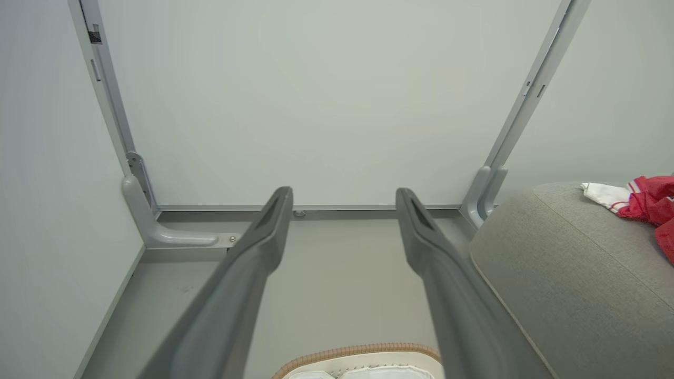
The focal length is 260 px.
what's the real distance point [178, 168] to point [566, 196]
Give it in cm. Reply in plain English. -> Measured point to point, point [178, 168] and point [566, 196] are 86.2 cm apart.
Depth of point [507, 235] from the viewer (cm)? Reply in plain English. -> The camera is separated from point [507, 235] by 53.5 cm.
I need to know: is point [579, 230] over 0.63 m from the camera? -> no
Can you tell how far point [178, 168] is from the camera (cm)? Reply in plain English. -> The distance from the camera to point [178, 168] is 62.6 cm.
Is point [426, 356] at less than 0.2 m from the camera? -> no
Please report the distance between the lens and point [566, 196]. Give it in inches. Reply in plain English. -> Along the camera's viewing axis, point [566, 196] is 19.5 in out.
